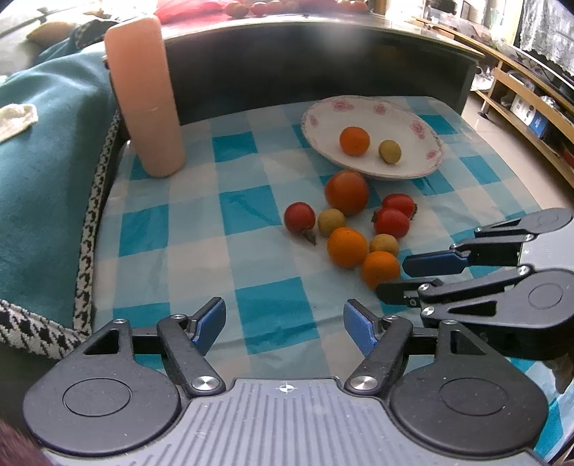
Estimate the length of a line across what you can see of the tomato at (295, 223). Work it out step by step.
Real size ≈ 2.6 cm
Opposite edges: (285, 224), (314, 223)
Apparent size = √((314 - 285)² + (224 - 223)²) = 29 px
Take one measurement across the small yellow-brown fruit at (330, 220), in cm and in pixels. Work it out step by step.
Real size ≈ 2.5 cm
Opposite edges: (318, 229), (342, 213)
Apparent size = √((342 - 318)² + (229 - 213)²) = 29 px
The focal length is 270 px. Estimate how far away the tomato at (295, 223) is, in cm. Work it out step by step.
Distance = focal length · real size / apparent size = 270 · 2.6 / 29 = 24.2 cm
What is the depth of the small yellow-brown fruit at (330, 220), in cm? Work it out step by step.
Distance = focal length · real size / apparent size = 270 · 2.5 / 29 = 23.3 cm
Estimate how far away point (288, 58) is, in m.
0.310
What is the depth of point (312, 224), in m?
0.238
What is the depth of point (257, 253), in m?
0.236
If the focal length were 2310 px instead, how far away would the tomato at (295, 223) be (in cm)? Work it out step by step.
Distance = focal length · real size / apparent size = 2310 · 2.6 / 29 = 207.1 cm
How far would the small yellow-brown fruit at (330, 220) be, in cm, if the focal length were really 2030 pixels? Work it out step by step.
Distance = focal length · real size / apparent size = 2030 · 2.5 / 29 = 175.0 cm
